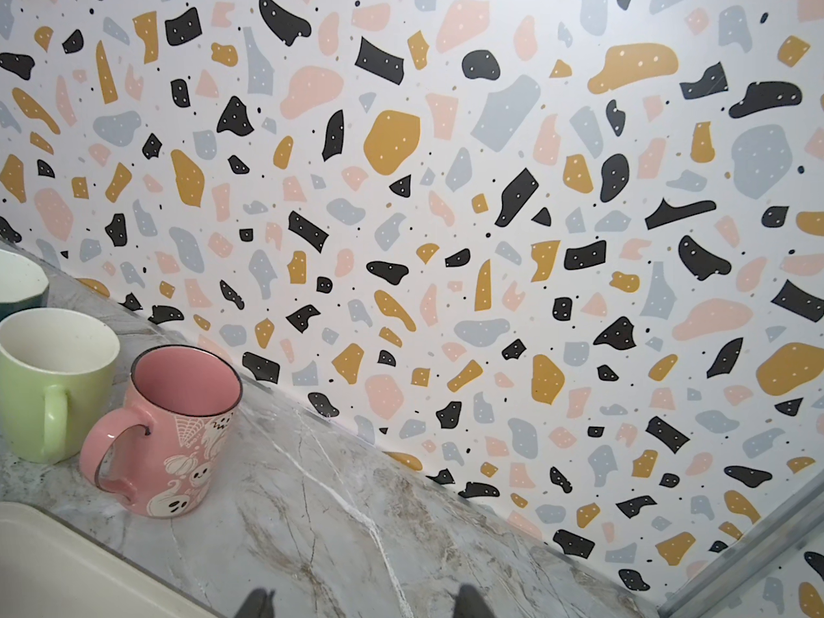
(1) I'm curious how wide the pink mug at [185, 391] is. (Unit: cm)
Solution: 8 centimeters
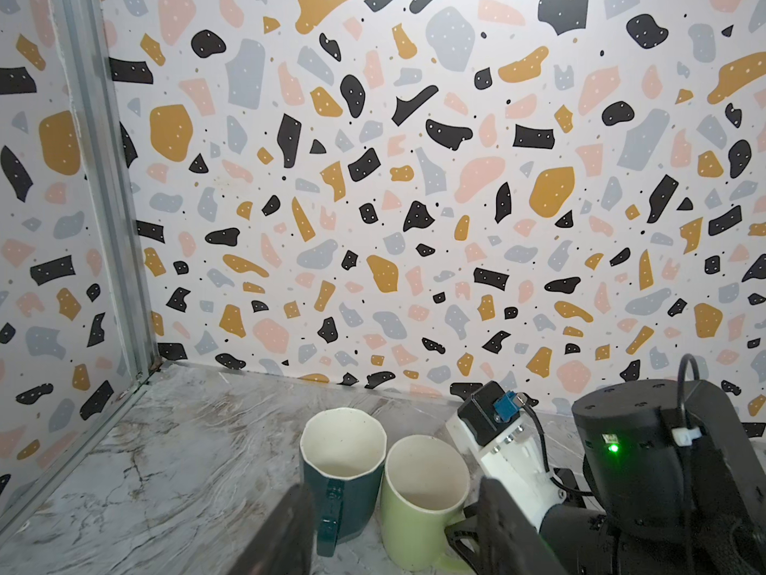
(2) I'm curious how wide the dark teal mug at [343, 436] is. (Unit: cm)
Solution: 7 centimeters
